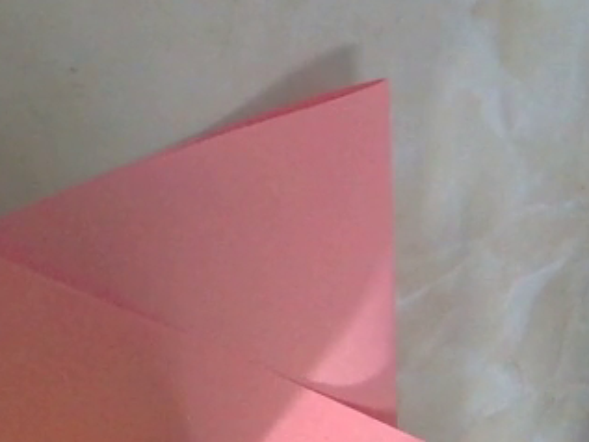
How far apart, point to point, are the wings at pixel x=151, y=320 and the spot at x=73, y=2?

3.5 cm.

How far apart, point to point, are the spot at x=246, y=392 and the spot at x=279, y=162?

3.0 cm.

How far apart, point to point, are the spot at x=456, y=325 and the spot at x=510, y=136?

3.4 cm.

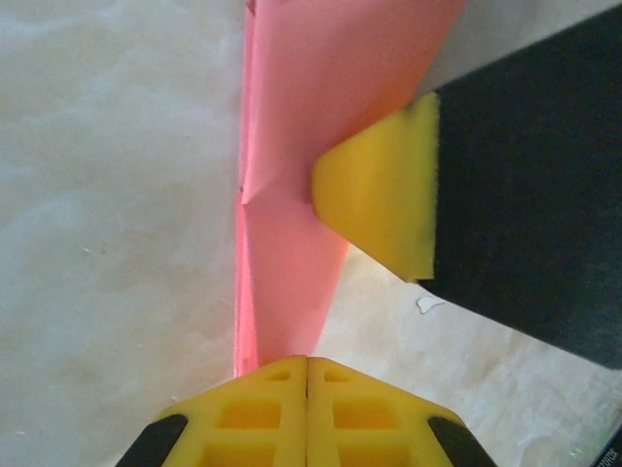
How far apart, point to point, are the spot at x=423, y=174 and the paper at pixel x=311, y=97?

4.3 cm.

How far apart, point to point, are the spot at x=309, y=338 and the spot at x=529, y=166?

7.5 cm.

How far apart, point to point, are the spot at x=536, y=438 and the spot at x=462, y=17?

23.7 cm.

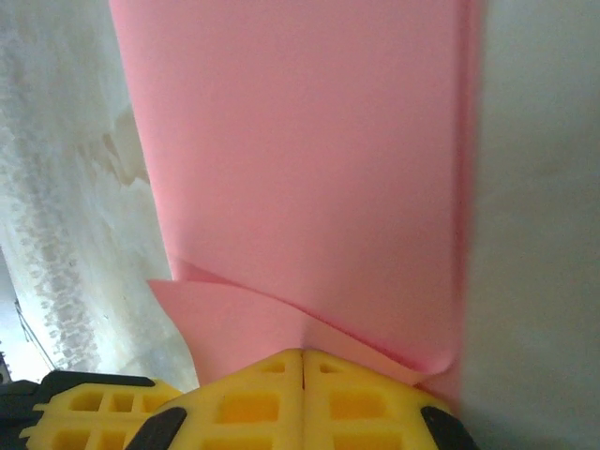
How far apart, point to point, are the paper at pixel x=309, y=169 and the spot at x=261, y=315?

4.5 cm.

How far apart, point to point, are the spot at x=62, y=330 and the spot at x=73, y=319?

7.5 cm.

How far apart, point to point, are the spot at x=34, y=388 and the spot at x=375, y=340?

12.8 cm.

